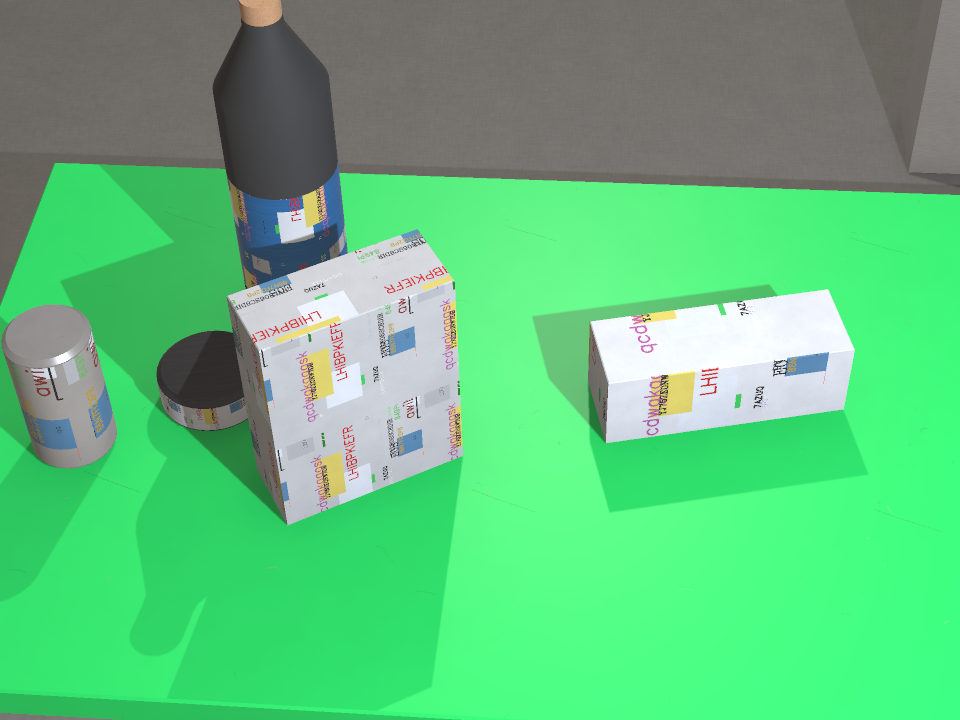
For this image, determine the depth of the bottle. -> approx. 1.32 m
width of the box at pixel (350, 374)? -> approx. 0.16 m
Judging from the image, how far is the can at pixel (202, 382) from the bottle at pixel (278, 148)? -> approx. 0.20 m
